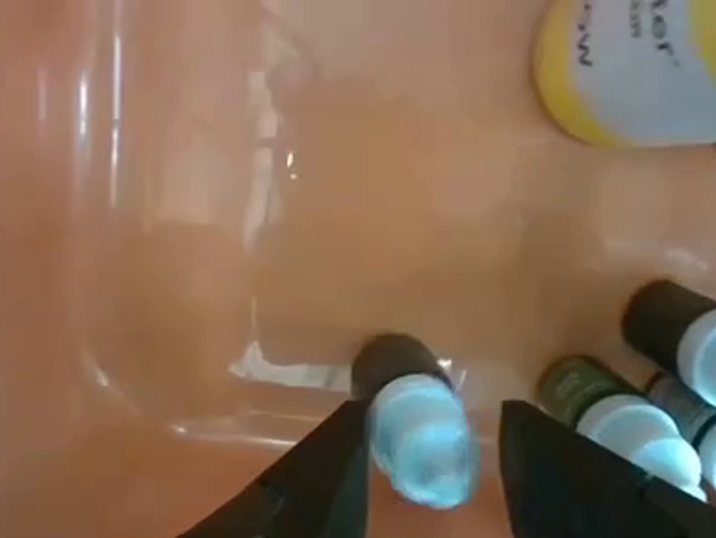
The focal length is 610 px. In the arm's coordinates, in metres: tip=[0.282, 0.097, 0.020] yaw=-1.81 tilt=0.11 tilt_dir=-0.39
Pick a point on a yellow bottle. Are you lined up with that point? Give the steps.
Yellow bottle: pixel (664, 73)
Spot straight below the gripper: (447, 433)
Error right in the image ≈ 0.024 m
Error up in the image ≈ 0.058 m
Image right, in the arm's axes = (cos(yaw), sin(yaw)) = (cos(-1.81), sin(-1.81)) = (-0.237, -0.972)
Image up, in the arm's axes = (-sin(yaw), cos(yaw)) = (0.972, -0.237)
Move = error right · image right + error up · image up = 0.024 · (-0.237, -0.972) + 0.058 · (0.972, -0.237) = (0.051, -0.037) m
Target = tip + move = (0.282, 0.097) + (0.051, -0.037) = (0.333, 0.060) m
Length of the move = √(0.051² + (-0.037)²) = 0.063 m
Lined up (within 0.02 m)? 0.063 ≥ 0.02, so no
